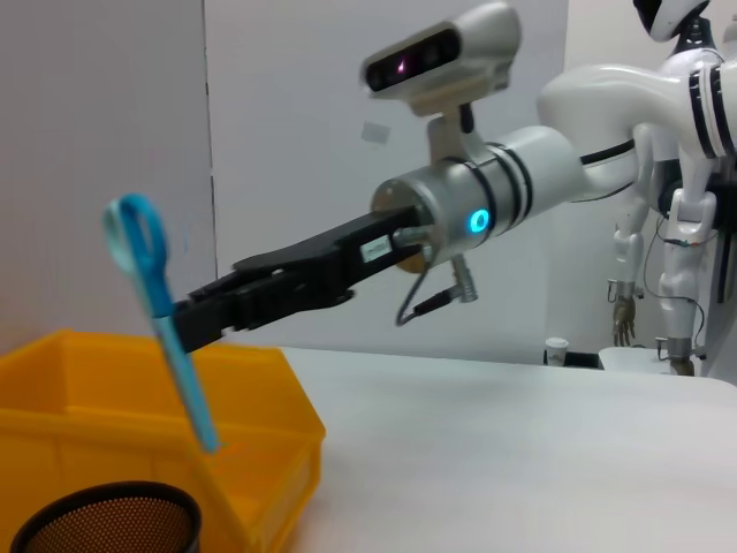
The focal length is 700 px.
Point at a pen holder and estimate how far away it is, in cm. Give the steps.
Position in the image: (108, 517)
Edge pixels: (32, 517), (200, 517)
Apparent size = 200 − 32 = 168 px
True size ≈ 7.9 cm
Depth = focal length × true size ÷ apparent size = 700 × 7.9 ÷ 168 = 32.9 cm
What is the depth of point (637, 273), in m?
2.318
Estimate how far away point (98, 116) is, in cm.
60.5
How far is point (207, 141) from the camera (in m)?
0.825
